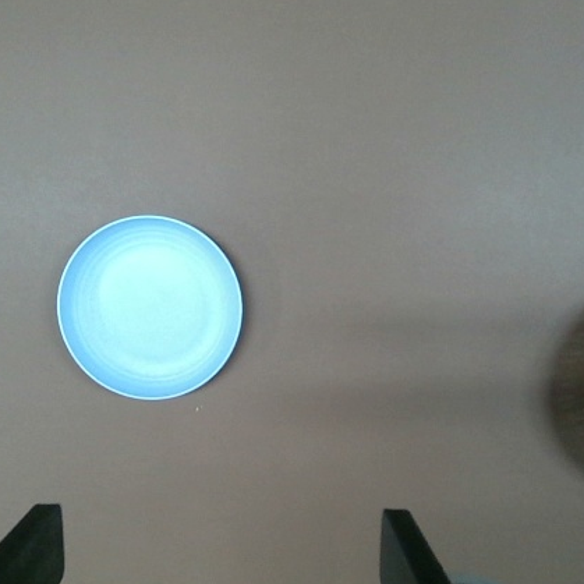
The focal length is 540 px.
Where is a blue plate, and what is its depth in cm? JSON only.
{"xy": [148, 296], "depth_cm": 59.1}
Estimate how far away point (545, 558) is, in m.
0.636
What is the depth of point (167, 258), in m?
0.584
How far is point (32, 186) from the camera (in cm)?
58.3
